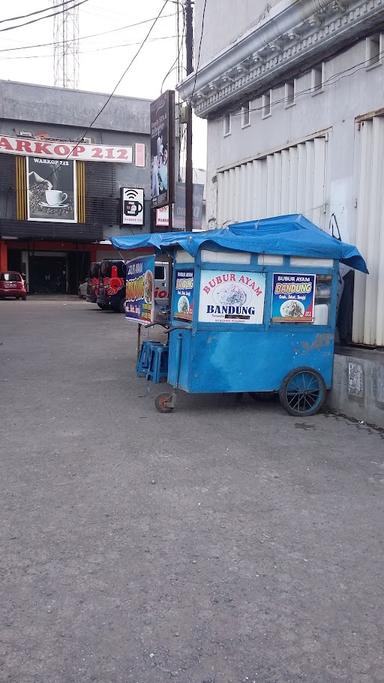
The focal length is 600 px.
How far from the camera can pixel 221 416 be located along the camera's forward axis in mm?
7688

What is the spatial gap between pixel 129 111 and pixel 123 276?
20.9 meters

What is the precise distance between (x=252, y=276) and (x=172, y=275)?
4.22 ft

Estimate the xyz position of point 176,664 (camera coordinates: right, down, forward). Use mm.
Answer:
(-72, 1494, 2779)

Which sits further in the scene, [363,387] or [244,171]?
[244,171]

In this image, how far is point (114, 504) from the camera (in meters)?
4.69

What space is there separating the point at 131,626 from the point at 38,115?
40625mm

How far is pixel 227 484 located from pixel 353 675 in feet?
8.23

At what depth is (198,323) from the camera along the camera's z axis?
287 inches

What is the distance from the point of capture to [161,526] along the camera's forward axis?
14.1 ft

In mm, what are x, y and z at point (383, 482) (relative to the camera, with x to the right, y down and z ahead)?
(1698, 1250, 5328)

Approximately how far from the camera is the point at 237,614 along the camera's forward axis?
3191 millimetres

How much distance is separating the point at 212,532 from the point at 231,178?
1013 cm

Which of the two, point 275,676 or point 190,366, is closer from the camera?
point 275,676

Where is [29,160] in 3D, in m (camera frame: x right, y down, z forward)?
(-10.11, -11.26, 37.38)

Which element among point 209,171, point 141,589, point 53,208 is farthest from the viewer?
point 53,208

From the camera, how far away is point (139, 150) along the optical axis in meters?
41.2

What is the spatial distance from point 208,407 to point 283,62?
6340 millimetres

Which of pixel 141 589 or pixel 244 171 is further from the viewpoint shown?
pixel 244 171

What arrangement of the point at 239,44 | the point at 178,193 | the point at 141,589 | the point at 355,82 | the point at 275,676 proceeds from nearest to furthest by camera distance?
the point at 275,676, the point at 141,589, the point at 355,82, the point at 239,44, the point at 178,193

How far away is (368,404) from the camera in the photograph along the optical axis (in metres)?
7.39

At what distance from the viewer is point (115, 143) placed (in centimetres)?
4106

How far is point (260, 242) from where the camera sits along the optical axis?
725cm
